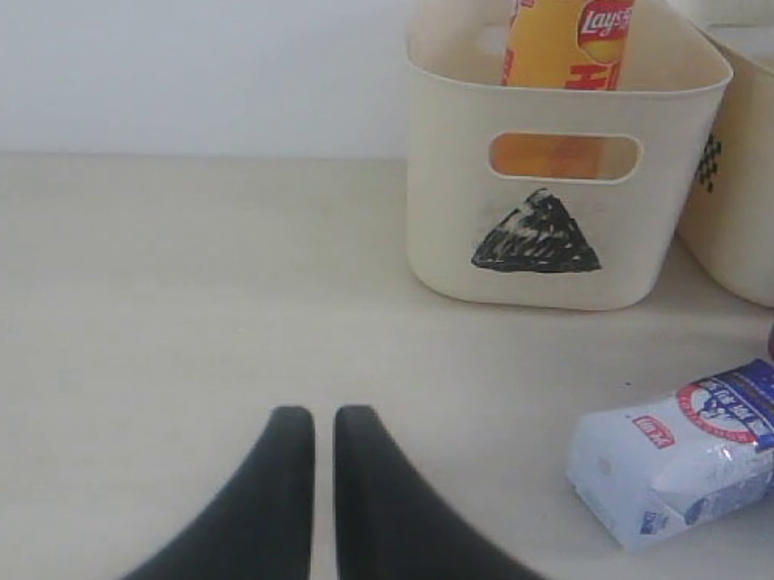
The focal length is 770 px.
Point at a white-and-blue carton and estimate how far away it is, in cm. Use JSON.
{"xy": [699, 446], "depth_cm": 32.1}
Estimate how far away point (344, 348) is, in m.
0.458
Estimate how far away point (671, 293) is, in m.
0.512
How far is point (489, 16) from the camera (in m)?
0.599
